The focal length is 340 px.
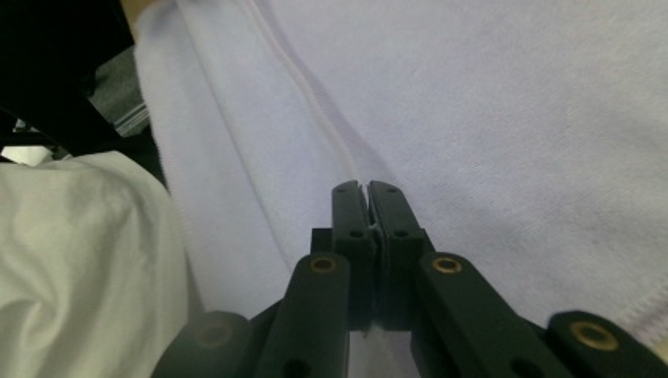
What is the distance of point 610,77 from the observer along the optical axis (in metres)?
0.148

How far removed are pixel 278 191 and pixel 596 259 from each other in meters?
0.127

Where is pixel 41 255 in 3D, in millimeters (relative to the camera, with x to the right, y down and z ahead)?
(-182, 42, 213)

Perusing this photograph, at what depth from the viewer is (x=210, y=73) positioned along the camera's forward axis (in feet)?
0.740

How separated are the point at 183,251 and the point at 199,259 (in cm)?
8.5

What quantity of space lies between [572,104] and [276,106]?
5.78 inches

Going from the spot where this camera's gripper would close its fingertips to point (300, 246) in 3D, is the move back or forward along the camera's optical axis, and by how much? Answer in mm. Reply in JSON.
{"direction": "forward", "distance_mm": 32}

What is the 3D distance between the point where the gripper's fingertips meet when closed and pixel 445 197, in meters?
0.046

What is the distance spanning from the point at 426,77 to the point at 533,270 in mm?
111

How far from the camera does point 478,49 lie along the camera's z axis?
17.9 cm

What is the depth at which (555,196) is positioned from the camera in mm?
123

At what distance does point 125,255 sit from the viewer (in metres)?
0.232

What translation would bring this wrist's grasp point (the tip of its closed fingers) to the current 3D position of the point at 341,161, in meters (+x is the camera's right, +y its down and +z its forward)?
(-0.005, -0.020, 0.057)

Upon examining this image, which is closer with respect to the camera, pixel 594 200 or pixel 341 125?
pixel 594 200

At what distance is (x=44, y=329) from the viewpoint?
191 millimetres

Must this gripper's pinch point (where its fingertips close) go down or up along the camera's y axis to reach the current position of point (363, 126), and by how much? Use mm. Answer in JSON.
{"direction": "up", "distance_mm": 38}

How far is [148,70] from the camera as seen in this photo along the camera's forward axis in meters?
0.252

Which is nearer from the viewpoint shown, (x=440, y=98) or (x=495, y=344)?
(x=495, y=344)

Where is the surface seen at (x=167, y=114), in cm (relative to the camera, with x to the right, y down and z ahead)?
(-11.0, -4.9, 22.6)

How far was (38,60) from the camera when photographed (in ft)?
1.273

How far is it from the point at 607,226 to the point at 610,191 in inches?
0.57

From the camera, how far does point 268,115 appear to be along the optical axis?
196mm

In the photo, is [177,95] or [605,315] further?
[177,95]

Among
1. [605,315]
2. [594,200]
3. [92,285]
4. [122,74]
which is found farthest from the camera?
[122,74]

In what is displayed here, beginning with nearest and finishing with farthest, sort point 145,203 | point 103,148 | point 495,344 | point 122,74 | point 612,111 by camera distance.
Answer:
point 495,344, point 612,111, point 145,203, point 103,148, point 122,74

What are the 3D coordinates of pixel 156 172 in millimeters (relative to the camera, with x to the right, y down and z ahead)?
(-164, -15, 316)

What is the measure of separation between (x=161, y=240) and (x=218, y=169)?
0.094 metres
